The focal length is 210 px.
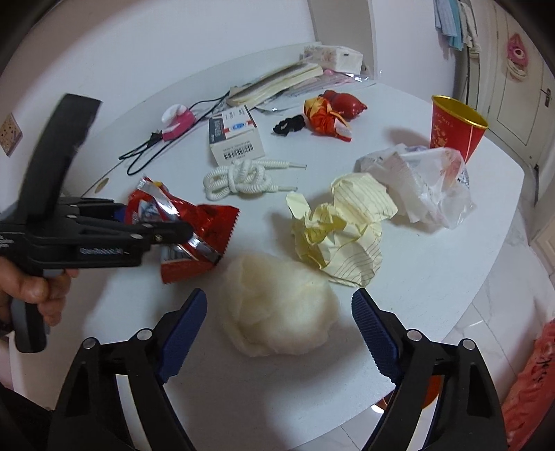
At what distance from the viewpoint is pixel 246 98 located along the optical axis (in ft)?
1.131

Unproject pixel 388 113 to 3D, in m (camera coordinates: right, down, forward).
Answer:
(0.190, -0.207, 0.283)

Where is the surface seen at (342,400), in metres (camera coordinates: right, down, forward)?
(0.043, 0.108, 0.105)

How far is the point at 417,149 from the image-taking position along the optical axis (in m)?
0.146

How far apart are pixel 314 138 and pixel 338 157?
0.175 ft

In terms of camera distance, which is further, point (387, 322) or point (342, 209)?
point (342, 209)

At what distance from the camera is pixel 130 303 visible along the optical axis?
0.177 metres

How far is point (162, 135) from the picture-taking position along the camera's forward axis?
0.364 meters

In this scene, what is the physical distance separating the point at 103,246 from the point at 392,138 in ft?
1.075

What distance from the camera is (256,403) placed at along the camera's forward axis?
0.113m

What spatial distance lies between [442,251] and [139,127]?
578mm

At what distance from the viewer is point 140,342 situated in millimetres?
63

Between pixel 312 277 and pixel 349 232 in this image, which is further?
pixel 312 277

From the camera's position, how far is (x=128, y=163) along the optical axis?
377 mm

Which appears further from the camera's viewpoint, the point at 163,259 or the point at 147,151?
the point at 147,151

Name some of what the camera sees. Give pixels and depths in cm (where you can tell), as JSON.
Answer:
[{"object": "white table", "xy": [433, 263], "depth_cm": 14.1}, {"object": "white cotton wad", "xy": [277, 305], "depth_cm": 13.2}, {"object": "red paper cup", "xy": [454, 132]}, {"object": "crumpled clear plastic bag", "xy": [423, 183]}]

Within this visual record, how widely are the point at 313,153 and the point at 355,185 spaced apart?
0.125 metres

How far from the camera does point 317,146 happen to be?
0.254 m
